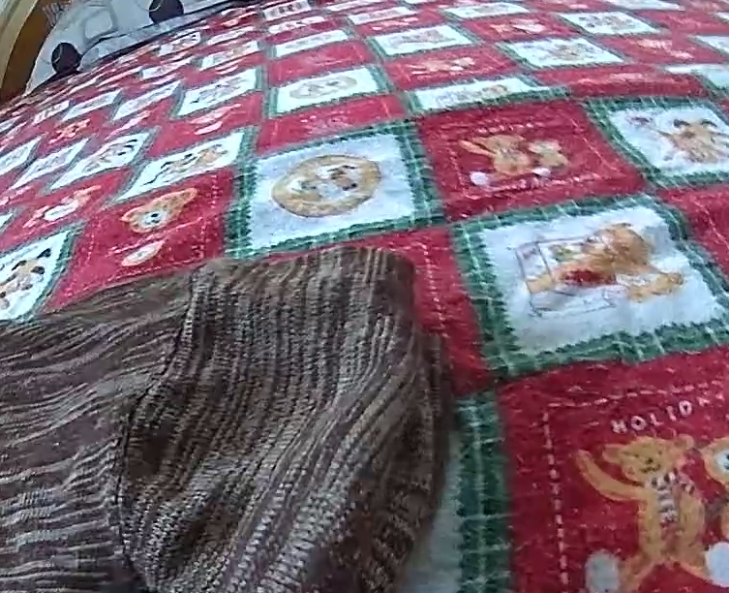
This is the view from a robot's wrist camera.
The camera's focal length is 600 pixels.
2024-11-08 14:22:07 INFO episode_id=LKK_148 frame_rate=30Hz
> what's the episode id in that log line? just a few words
Episode ID is LKK_148
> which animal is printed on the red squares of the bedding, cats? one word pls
Bears
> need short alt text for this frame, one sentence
A brown striped knit item lies on a checked holiday-print blanket.
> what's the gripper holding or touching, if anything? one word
Nothing
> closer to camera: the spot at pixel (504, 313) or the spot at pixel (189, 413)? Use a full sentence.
The nearer to the camera, of the spot at pixel (504, 313) and the spot at pixel (189, 413), is the spot at pixel (189, 413).
